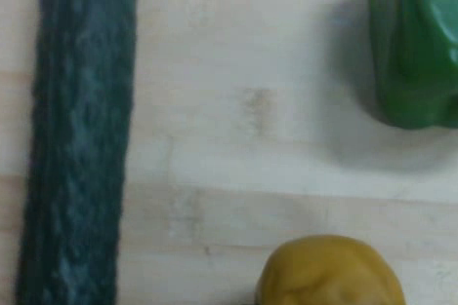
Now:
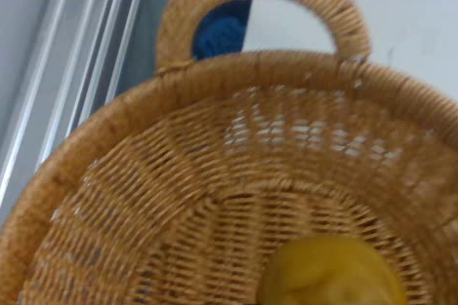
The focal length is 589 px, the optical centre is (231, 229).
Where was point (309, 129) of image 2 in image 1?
out of view
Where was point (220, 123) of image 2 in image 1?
out of view
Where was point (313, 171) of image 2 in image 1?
out of view
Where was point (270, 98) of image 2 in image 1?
out of view
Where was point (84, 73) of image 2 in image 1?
out of view
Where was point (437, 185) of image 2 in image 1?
out of view
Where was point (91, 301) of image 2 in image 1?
out of view
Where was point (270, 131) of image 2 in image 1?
out of view
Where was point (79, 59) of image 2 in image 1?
out of view
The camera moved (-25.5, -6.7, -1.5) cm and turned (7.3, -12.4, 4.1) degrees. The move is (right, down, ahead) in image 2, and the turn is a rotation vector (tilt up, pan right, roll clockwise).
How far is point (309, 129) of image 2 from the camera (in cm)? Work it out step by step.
In image 1: out of view, so can't triangulate
Depth by eye ≈ 33.3 cm
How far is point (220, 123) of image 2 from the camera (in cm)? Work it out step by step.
In image 1: out of view, so can't triangulate
Depth by eye ≈ 33.6 cm
